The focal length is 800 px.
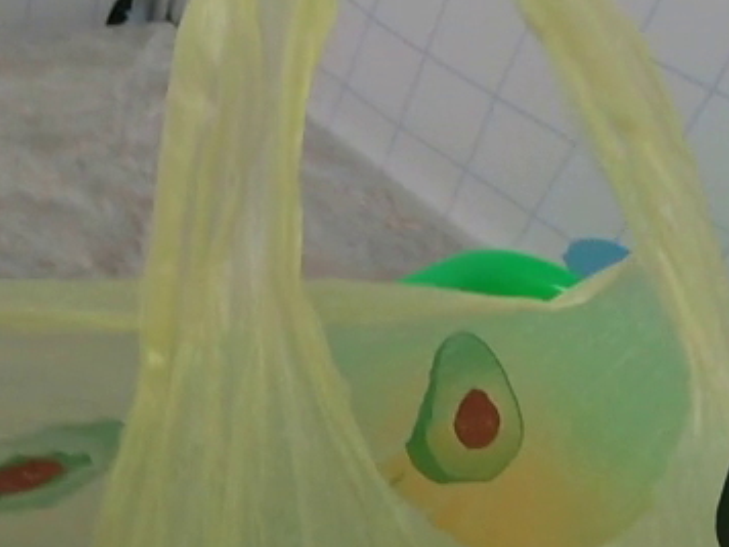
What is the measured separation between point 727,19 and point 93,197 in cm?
44.7

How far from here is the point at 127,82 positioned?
701mm

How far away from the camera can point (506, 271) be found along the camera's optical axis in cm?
47.0

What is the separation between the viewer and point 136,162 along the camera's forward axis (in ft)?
2.00

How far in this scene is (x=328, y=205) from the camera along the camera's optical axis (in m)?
0.64

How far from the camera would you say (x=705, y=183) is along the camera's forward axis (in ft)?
1.85

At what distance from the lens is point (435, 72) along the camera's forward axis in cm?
68.2

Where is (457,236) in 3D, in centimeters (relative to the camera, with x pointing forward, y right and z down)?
(67.3, 7.7, -3.2)

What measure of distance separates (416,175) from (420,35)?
0.12 metres

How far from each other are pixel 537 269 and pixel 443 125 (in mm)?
252

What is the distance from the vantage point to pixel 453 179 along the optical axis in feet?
2.30

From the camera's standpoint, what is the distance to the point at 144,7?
33.98 inches

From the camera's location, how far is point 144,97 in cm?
69.0

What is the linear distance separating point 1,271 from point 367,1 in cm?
40.4

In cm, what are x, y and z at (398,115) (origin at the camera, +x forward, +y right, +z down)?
(72.0, 3.0, -14.3)

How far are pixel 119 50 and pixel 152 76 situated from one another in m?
0.06

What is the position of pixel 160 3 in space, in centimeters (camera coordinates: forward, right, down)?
(86.1, -22.8, -30.2)
